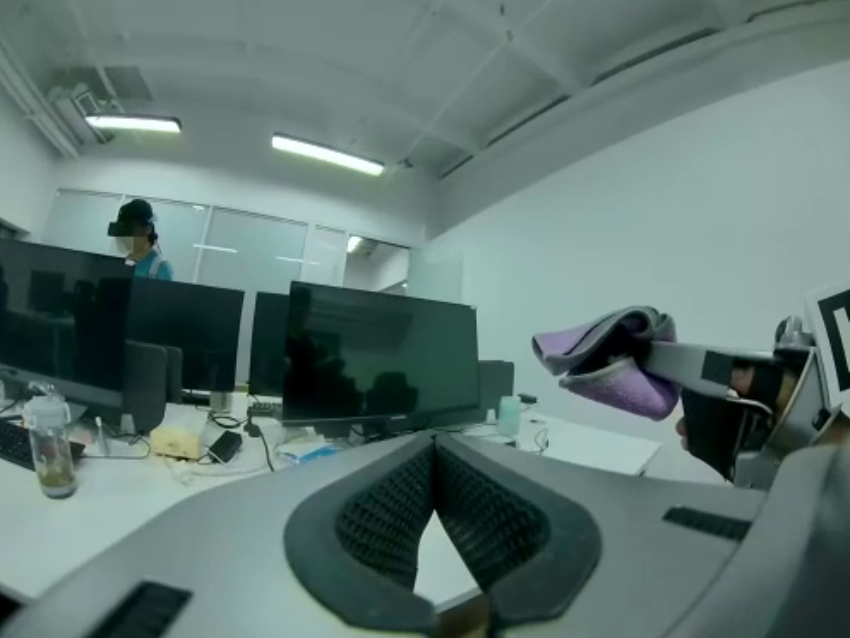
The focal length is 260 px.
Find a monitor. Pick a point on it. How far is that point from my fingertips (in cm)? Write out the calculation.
Where the fingertips would meet: pixel (453, 428), depth ≈ 11.0 cm
Monitor: pixel (362, 354), depth ≈ 70.7 cm
Forward = object depth − fingertip depth = 70.7 − 11.0 = 59.7 cm
Right of the fingertips ≈ -21.2 cm
Down from the fingertips ≈ 7.4 cm
Total distance = √(forward² + right² + down²) = √(59.7² + (-21.2)² + 7.4²) = 63.8 cm
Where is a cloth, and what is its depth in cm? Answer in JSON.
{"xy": [592, 359], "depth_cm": 20.2}
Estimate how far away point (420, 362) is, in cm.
80.1
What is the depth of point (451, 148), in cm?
344.4
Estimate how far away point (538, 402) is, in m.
1.97
